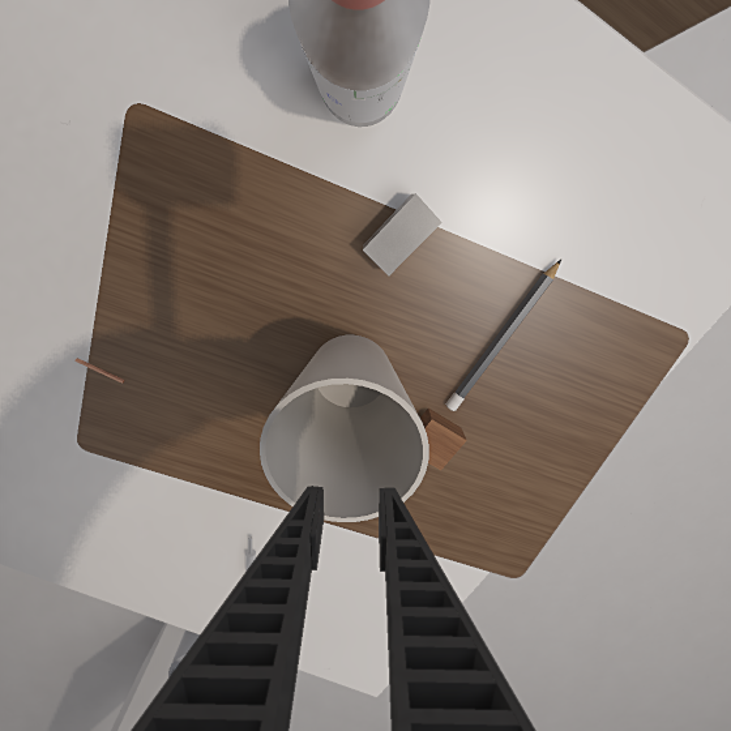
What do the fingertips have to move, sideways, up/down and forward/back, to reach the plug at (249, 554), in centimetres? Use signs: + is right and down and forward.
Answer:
-9.9, 18.0, 13.8
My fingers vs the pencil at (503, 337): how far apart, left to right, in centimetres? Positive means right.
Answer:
10.3
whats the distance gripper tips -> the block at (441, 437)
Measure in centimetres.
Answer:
15.3
